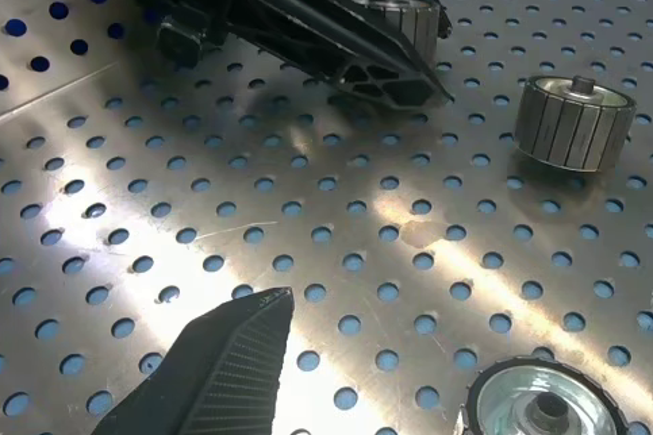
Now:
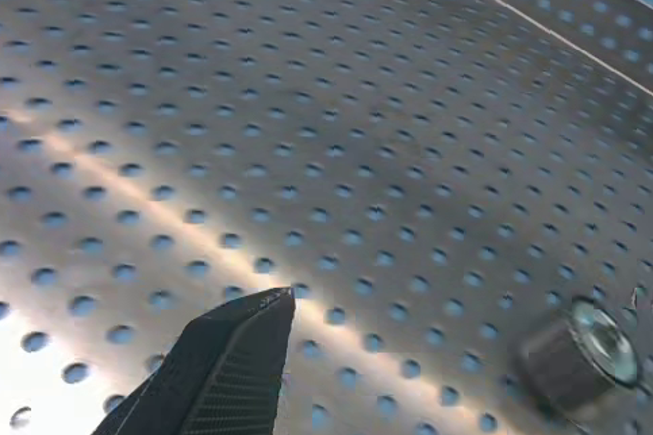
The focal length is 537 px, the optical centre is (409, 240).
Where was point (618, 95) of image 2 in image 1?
out of view
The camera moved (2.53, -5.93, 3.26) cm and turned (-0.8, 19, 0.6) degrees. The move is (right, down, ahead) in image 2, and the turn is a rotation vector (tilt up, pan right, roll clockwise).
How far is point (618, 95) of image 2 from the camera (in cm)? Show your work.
In image 1: out of view, so can't triangulate
Depth by eye ~ 42.3 cm
